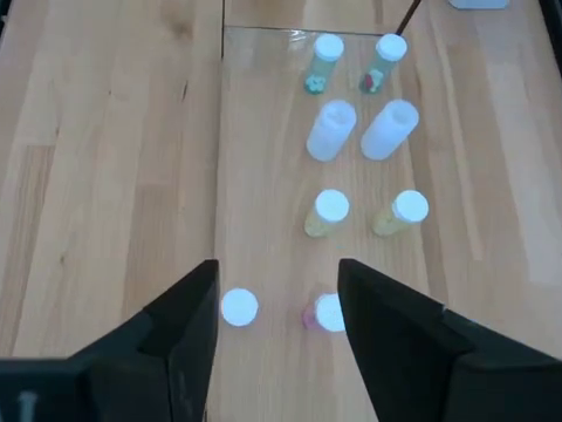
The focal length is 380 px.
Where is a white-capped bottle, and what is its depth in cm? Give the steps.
Position in the image: (239, 307)
Edges: (240, 288), (240, 326)
Size in pixels = 326 − 288 = 38 px
Actual size ≈ 2.6 cm
Distance from the camera = focal length × actual size ÷ size in pixels = 380 × 2.6 ÷ 38 = 26.0 cm
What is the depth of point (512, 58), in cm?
49.6
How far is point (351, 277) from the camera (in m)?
0.095
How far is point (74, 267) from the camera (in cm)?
37.8
